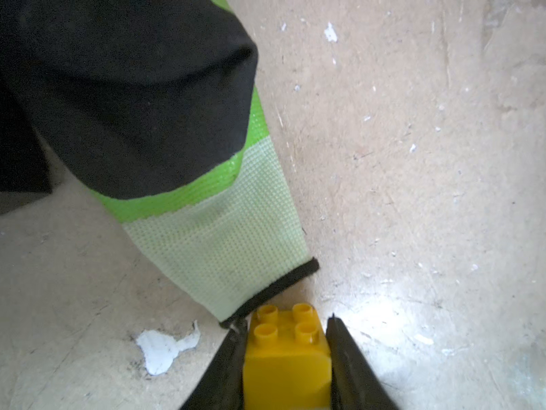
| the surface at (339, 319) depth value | 3 inches. |
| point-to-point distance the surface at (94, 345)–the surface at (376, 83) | 7 inches. |
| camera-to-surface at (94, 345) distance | 5 inches. |
